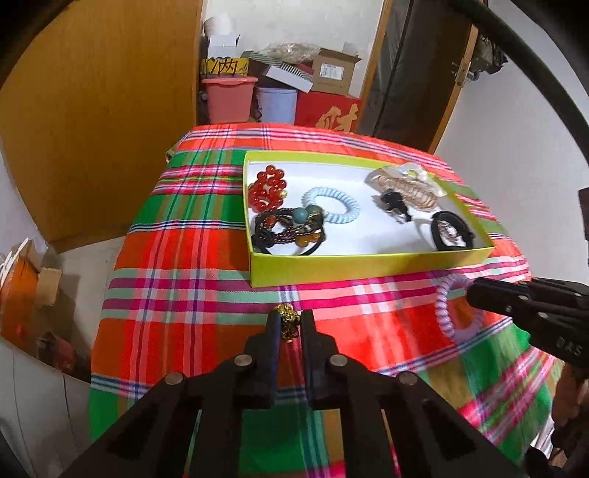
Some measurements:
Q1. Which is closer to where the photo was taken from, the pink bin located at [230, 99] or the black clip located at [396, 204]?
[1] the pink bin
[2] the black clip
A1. [2]

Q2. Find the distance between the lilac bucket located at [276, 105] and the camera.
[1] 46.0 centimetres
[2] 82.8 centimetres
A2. [2]

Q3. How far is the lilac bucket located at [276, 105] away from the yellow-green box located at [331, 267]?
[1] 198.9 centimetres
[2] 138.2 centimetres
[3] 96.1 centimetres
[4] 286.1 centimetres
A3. [3]

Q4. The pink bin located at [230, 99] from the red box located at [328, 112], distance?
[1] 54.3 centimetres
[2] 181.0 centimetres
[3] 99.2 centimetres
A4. [1]

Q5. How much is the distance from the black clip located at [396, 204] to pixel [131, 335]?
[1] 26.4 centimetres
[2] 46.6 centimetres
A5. [1]

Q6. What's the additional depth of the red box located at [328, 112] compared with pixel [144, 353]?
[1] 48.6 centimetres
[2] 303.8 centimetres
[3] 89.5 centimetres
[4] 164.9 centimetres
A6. [3]

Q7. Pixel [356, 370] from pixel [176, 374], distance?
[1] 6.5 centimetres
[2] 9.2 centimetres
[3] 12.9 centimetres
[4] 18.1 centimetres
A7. [1]

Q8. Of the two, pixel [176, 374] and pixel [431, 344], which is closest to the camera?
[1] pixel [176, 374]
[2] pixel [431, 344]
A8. [1]

